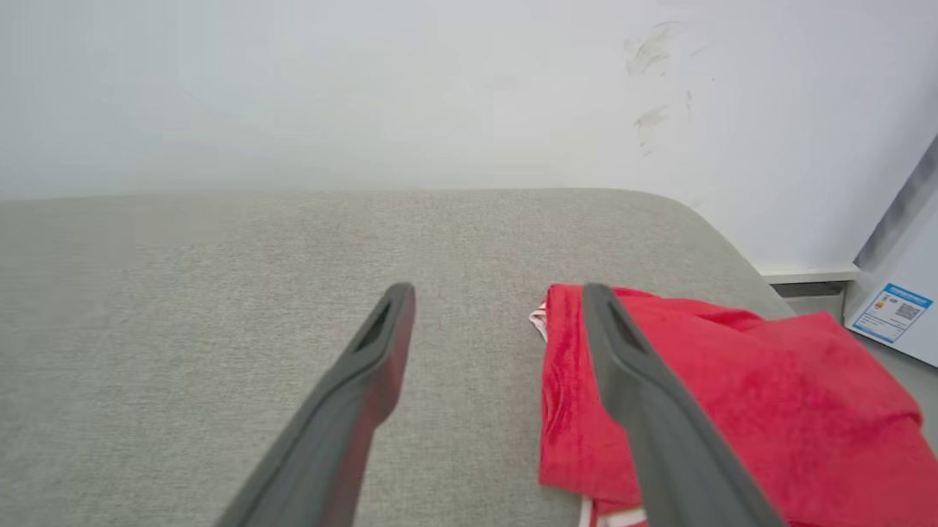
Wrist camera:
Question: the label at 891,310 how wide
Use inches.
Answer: 4.1 inches

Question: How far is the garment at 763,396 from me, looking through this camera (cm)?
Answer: 20.5 centimetres

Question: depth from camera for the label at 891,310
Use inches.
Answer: 28.8 inches

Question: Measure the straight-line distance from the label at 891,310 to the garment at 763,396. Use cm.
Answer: 79.2 centimetres

